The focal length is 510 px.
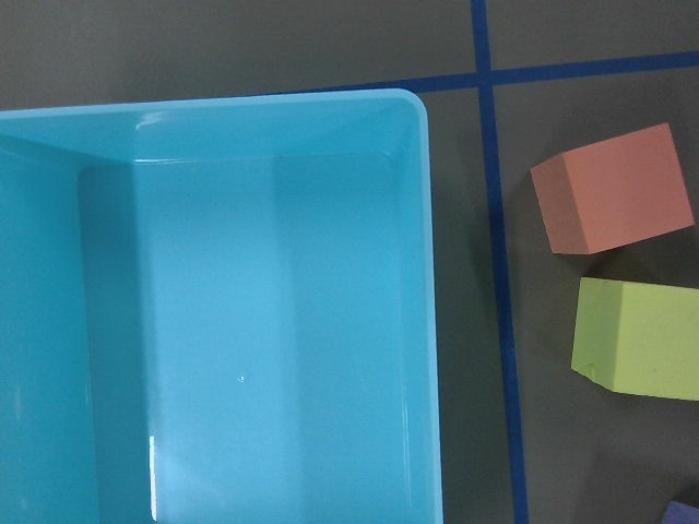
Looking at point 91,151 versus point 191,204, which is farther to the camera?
point 191,204

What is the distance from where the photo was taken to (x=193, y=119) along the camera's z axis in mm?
267

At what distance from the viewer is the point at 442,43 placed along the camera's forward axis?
13.50 inches

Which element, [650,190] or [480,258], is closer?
[650,190]

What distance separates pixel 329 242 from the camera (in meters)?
0.347

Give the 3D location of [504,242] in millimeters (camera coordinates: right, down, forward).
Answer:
(106, -15, 347)

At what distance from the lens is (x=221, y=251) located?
348 mm

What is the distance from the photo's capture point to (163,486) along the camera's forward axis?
355 millimetres

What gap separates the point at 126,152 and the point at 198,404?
0.576ft

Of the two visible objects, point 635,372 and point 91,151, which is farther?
point 91,151

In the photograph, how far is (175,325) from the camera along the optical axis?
0.350 metres

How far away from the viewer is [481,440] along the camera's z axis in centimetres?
35.2

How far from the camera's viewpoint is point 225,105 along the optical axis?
0.813ft

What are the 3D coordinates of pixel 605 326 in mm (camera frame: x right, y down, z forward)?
(156, 38, 308)

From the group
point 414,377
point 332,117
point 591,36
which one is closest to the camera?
point 332,117

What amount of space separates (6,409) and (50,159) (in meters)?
0.151

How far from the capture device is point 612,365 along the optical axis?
0.296m

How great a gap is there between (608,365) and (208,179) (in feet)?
0.920

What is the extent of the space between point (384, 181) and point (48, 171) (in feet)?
0.710

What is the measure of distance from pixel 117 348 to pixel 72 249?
0.074 metres

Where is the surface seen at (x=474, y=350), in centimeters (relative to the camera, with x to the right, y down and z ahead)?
(8.6, 6.0, 35.0)

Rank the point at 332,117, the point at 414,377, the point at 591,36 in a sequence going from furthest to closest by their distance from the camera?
the point at 591,36 → the point at 414,377 → the point at 332,117

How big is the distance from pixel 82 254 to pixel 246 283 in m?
0.115
